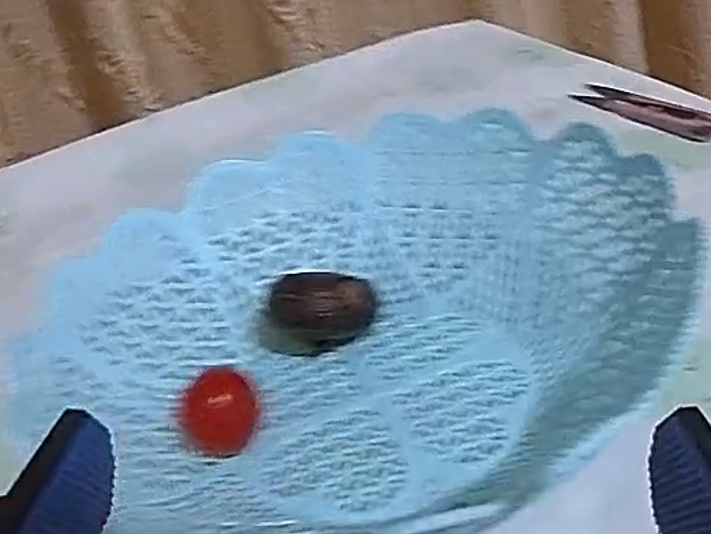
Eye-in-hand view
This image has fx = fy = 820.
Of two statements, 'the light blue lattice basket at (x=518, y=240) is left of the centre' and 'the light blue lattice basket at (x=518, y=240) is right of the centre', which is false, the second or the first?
the first

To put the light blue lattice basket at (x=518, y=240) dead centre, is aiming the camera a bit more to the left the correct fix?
no

